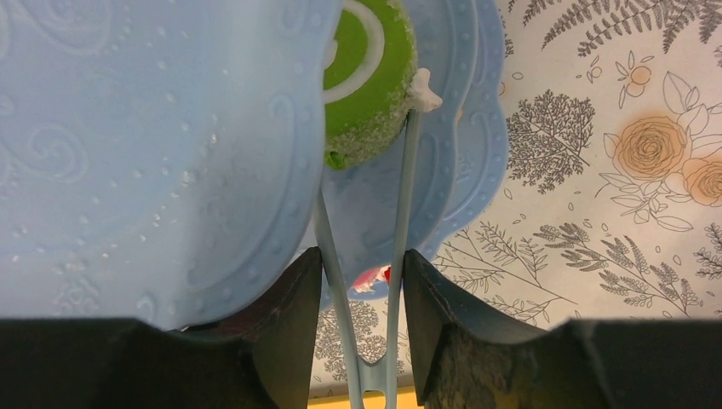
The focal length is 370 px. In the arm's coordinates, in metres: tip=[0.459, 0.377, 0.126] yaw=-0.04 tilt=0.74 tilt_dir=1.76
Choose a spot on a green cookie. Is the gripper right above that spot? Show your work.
Green cookie: at (372, 68)
Where the gripper would land: (365, 250)
Offset right in the image ≈ 0.008 m
Offset up in the image ≈ 0.066 m
Image right, in the arm's axes = (cos(yaw), sin(yaw)) = (cos(-0.04), sin(-0.04)) = (0.999, -0.040)
Image up, in the arm's axes = (-sin(yaw), cos(yaw)) = (0.040, 0.999)
Move = offset right * image right + offset up * image up = 0.008 * (0.999, -0.040) + 0.066 * (0.040, 0.999) = (0.011, 0.066) m
New position = tip + move = (0.459, 0.377) + (0.011, 0.066) = (0.470, 0.443) m
Distance to move = sqrt(0.011^2 + 0.066^2) = 0.067 m
Lined up (within 0.02 m)? 0.067 >= 0.02, so no
